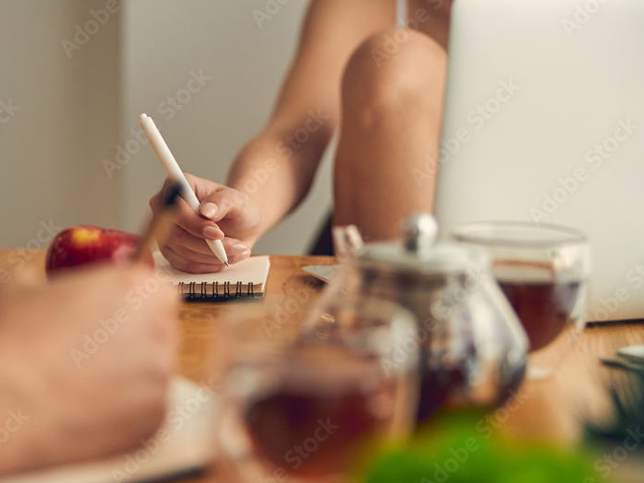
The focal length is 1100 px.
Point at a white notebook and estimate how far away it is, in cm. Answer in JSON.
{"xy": [87, 475], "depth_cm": 55.7}
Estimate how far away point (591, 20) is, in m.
0.82
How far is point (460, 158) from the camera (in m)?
0.88
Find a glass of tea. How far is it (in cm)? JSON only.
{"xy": [315, 406], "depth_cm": 53.8}
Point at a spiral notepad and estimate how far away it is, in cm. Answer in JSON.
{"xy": [219, 281], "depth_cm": 101.8}
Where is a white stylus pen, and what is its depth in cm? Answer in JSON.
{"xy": [177, 176], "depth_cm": 99.6}
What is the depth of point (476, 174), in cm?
87.9
